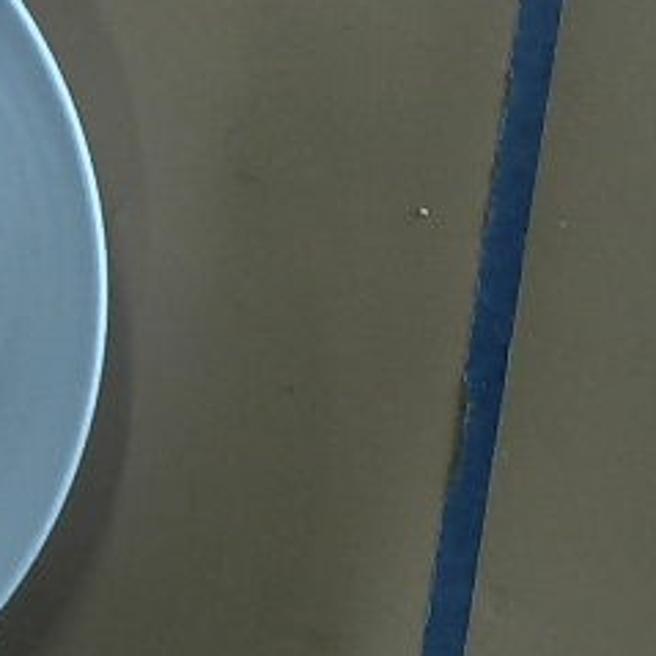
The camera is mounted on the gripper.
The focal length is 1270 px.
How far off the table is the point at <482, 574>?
0 millimetres
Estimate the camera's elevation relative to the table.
295 millimetres
